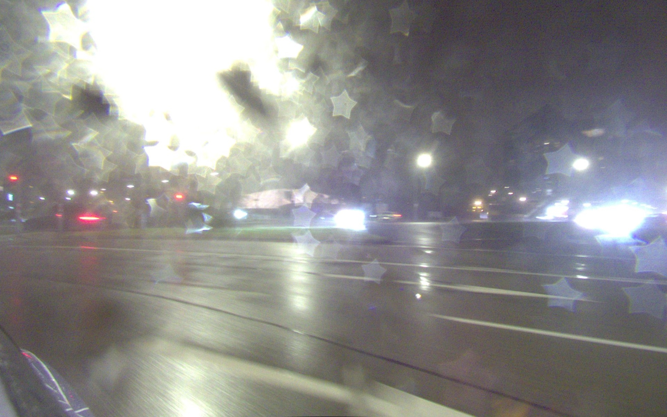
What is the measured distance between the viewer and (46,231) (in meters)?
20.2

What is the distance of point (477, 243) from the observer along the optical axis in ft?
46.1

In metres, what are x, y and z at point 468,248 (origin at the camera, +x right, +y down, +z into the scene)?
(4.95, 1.41, 12.28)

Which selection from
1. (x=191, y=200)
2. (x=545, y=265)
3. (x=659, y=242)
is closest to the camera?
(x=545, y=265)

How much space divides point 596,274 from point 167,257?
36.2 ft

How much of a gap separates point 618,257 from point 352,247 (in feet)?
25.6

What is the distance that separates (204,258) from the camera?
33.9 feet

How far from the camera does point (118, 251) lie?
11.8 meters

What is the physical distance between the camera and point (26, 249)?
40.0 ft

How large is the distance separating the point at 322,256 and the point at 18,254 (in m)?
9.84

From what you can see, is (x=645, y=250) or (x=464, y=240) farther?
(x=464, y=240)

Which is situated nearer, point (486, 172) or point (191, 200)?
point (191, 200)

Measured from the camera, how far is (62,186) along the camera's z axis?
20.5 m

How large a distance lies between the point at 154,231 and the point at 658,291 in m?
19.1

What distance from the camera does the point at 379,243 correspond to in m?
13.8

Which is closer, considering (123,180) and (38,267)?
(38,267)

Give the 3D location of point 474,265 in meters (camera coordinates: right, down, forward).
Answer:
(3.70, 1.42, 8.76)

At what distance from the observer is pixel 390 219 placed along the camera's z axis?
56975mm

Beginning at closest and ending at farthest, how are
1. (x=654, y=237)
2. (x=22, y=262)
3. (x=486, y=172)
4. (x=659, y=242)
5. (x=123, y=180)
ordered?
(x=22, y=262) → (x=659, y=242) → (x=654, y=237) → (x=123, y=180) → (x=486, y=172)

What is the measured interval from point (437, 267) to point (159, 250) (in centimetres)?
936

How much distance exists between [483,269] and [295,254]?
17.6 feet

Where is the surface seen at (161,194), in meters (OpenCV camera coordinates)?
(-18.62, -1.40, 38.73)

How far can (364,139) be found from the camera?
48.6ft
